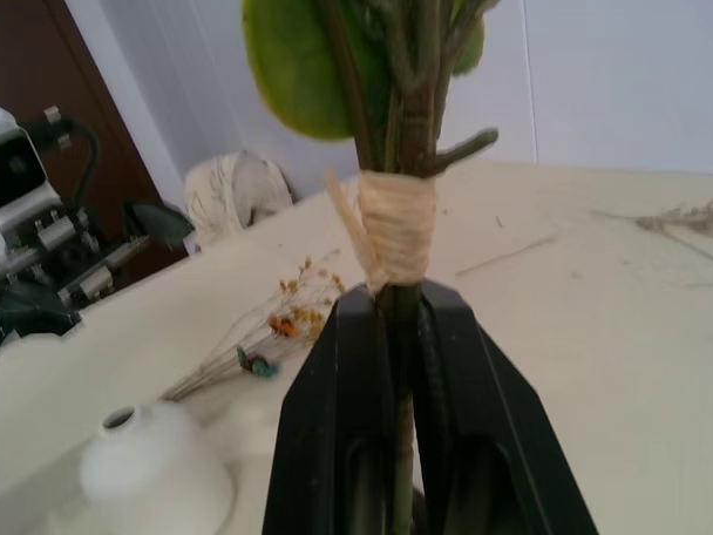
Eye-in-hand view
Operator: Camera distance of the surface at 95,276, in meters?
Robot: It's about 0.261 m away.
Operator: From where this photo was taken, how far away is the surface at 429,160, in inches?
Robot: Around 2.9 in.
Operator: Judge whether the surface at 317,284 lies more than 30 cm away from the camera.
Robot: yes
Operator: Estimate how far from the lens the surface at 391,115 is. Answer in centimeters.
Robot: Somewhere near 7.5 cm.
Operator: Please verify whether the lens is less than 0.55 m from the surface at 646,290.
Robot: yes
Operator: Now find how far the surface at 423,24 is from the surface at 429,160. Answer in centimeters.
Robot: It's about 2.0 cm.
